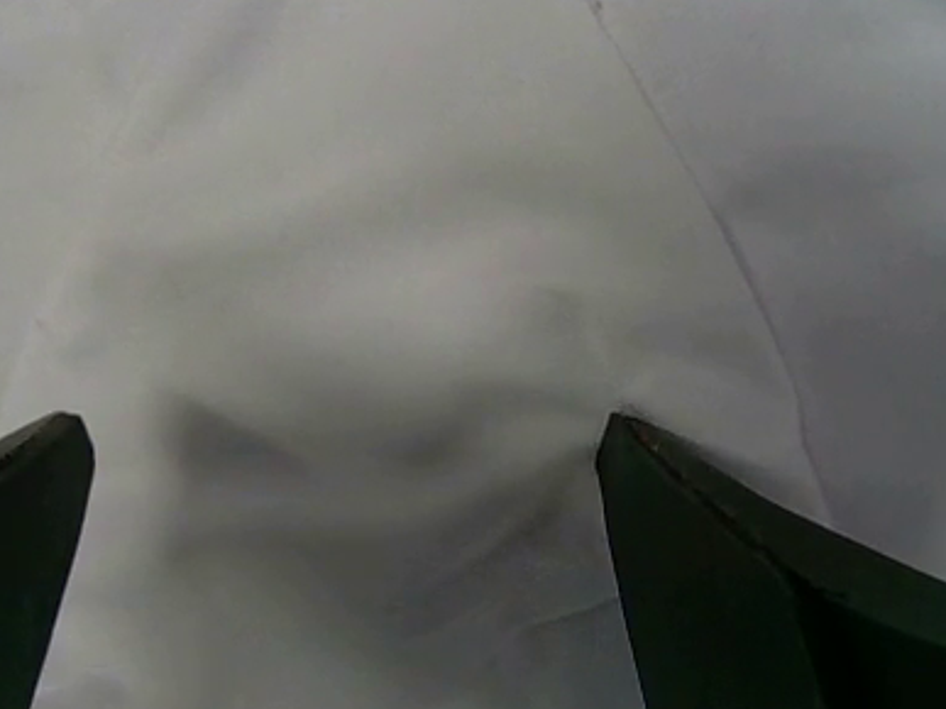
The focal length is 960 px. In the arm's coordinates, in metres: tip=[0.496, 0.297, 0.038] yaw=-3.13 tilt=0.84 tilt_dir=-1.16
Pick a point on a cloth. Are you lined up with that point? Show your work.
Cloth: pixel (343, 113)
Spot straight below the gripper: (373, 421)
Error right in the picture ≈ -0.008 m
Error up in the picture ≈ 0.051 m
Picture right, in the arm's axes = (cos(yaw), sin(yaw)) = (cos(-3.13), sin(-3.13)) = (-1.000, -0.012)
Picture up, in the arm's axes = (-sin(yaw), cos(yaw)) = (0.012, -1.000)
Move = error right · picture right + error up · picture up = -0.008 · (-1.000, -0.012) + 0.051 · (0.012, -1.000) = (0.009, -0.051) m
Goal = tip + move = (0.496, 0.297) + (0.009, -0.051) = (0.505, 0.246) m
Length of the move = √(0.009² + (-0.051)²) = 0.052 m
Lined up (within 0.02 m)? 0.052 ≥ 0.02, so no
